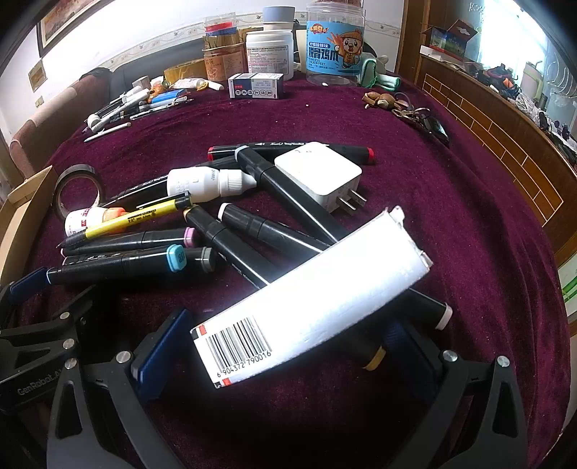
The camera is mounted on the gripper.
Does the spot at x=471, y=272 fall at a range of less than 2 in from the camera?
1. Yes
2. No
2
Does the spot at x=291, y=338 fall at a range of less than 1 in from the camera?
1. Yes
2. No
2
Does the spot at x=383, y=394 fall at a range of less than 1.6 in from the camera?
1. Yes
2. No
2
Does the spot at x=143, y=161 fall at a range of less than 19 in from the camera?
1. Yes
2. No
1
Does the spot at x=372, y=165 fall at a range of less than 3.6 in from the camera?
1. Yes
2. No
2
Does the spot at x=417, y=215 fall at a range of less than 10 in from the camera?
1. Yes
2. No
1
